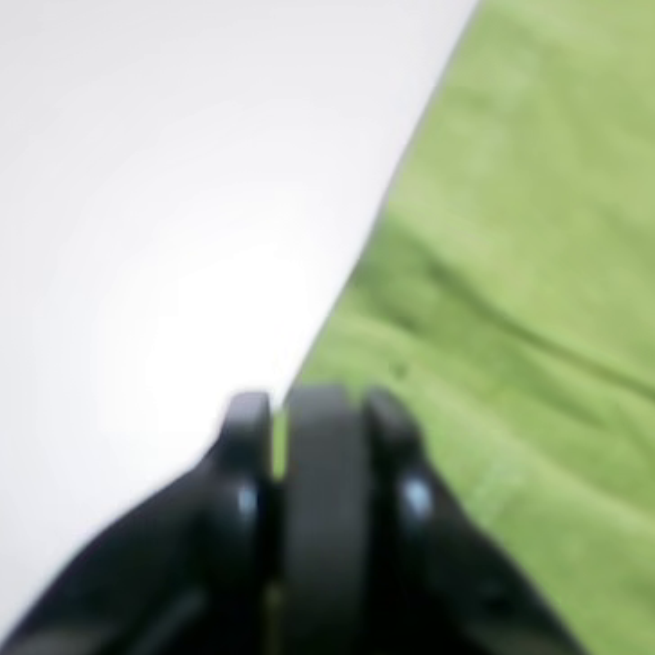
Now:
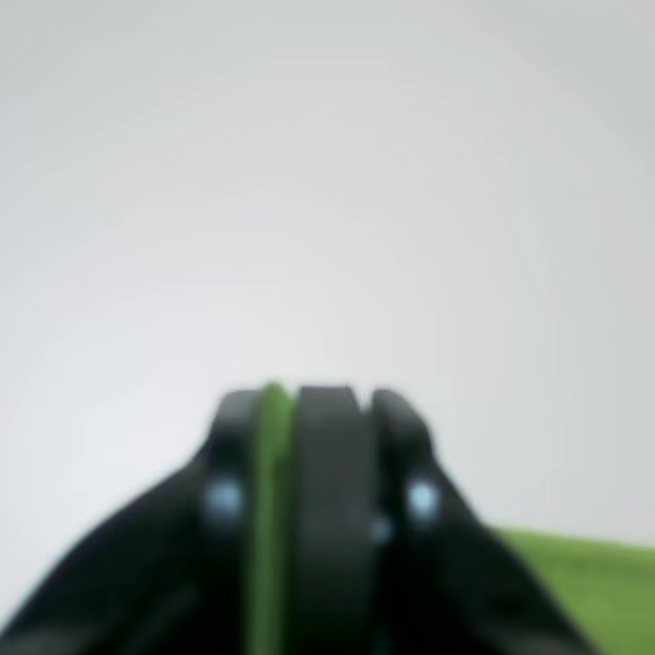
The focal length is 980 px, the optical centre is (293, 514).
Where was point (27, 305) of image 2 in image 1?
[393, 42]
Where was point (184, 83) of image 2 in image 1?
out of view
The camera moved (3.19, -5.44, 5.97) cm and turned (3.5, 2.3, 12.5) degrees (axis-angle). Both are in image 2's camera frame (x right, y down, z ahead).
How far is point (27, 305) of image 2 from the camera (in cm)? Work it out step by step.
Same point in image 1: (393, 42)
Lens distortion: small
With the camera's turn undone = (393, 42) rotated by (-3.5, -2.3, -12.5) degrees = (256, 108)
Parallax in x = 256 - 27 = 229 px
Pixels from centre = 256 - 293 = -37 px
Depth = (focal length * move right - pixels from centre * move ahead) / parallax = (980 * 3.19 - (-37) * 5.97) / 229 = (3126.2 - (-220.89)) / 229 = 3347.09 / 229 = 14.6 cm
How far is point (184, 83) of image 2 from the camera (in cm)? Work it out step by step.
Same point in image 1: out of view, so can't triangulate
Depth by eye ≈ 16.3 cm
